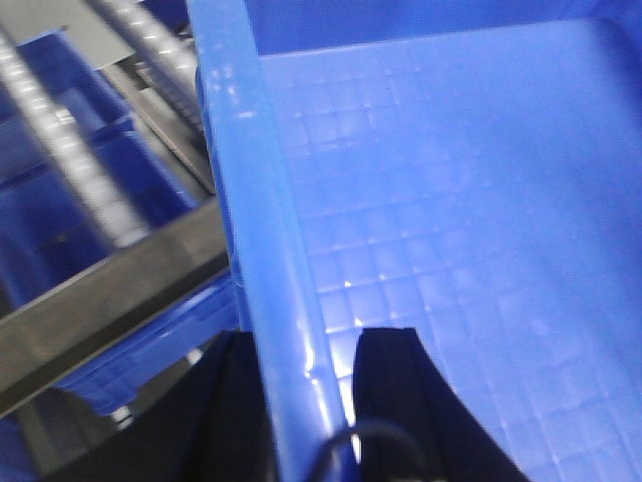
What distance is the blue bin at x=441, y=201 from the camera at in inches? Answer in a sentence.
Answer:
The camera is separated from the blue bin at x=441, y=201 by 11.8 inches.
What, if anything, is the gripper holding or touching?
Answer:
The rim of a blue bin.
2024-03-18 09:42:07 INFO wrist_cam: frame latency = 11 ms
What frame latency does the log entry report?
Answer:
11 ms
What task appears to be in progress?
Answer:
Apparently grasping or moving a bin.
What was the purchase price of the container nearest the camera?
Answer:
The photo cannot show that.
